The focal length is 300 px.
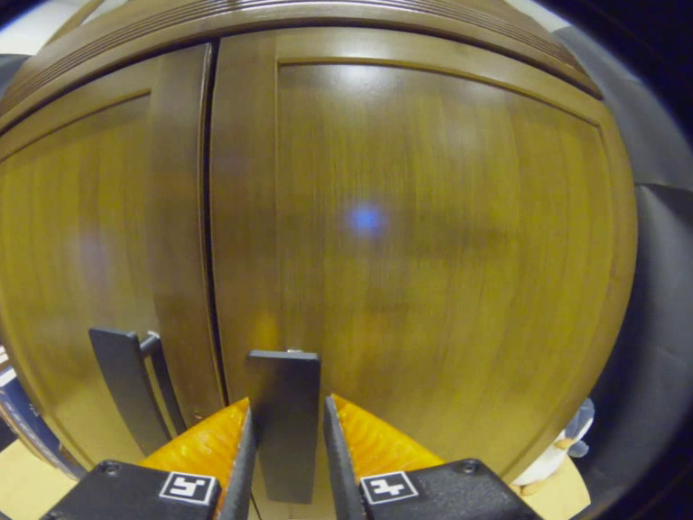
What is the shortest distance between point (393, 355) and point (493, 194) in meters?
0.115

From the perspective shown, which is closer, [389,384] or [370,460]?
[370,460]

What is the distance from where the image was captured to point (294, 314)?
14.3 centimetres

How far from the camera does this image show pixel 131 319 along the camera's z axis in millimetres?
125

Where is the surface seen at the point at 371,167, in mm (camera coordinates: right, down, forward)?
(13, -50, 132)

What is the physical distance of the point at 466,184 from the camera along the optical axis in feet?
0.454

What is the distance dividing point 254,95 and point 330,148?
45mm

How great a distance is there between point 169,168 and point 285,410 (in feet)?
0.448

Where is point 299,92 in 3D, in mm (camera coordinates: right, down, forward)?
(-18, -95, 120)

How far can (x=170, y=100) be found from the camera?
0.100 metres

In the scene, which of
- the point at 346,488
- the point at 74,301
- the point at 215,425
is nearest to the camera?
the point at 346,488

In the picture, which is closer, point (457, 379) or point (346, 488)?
point (346, 488)

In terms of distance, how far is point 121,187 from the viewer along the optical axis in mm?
109

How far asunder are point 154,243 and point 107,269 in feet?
0.137

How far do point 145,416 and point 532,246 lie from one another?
0.251 meters

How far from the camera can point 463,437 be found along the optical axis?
0.179 meters

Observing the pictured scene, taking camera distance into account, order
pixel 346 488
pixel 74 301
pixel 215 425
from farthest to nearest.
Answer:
pixel 74 301
pixel 215 425
pixel 346 488

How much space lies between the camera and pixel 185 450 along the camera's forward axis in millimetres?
72

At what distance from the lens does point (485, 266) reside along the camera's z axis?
147 mm

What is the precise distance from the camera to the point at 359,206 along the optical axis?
0.136 metres

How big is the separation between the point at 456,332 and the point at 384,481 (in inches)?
4.35

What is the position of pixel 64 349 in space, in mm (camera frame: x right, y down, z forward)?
(-208, 72, 128)

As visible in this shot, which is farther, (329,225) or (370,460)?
(329,225)
